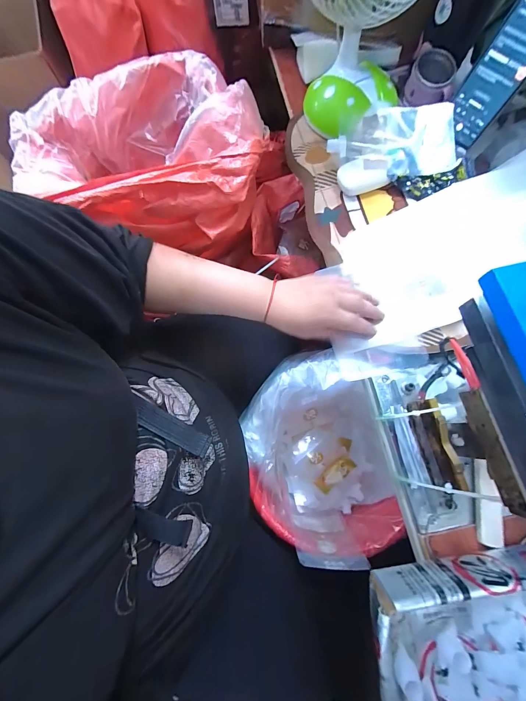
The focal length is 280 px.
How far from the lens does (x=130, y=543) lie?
8.88 inches

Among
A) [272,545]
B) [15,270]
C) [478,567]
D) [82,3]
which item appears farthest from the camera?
[82,3]

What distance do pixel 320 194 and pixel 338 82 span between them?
187mm

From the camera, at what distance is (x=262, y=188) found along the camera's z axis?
22.92 inches

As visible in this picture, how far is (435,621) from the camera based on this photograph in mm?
291

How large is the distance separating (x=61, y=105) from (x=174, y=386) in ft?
1.75

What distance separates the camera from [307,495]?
624 mm

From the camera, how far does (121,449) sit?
22.2 cm

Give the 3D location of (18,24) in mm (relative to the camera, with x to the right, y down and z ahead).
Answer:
(-803, -1071, 905)

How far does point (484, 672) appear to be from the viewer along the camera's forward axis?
0.27 m

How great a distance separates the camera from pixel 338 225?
44.7cm

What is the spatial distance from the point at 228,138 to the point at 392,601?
61.2 centimetres

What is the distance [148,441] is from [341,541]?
1.440 feet

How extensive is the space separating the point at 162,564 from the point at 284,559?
28.2cm

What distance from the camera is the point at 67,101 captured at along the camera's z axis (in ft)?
1.55

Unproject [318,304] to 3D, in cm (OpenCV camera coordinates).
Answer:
(7.3, -6.1, 36.6)

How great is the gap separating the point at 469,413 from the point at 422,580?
0.18 m

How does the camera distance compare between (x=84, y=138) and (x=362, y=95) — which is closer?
(x=362, y=95)

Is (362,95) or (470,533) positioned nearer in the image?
(470,533)

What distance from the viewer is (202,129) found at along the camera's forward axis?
0.41 m

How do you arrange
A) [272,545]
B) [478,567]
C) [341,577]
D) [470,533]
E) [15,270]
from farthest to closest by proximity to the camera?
[272,545] → [341,577] → [470,533] → [478,567] → [15,270]

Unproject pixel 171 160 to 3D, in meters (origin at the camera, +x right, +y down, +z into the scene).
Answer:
(-0.138, -0.286, 0.415)

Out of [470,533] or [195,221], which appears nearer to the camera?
[470,533]
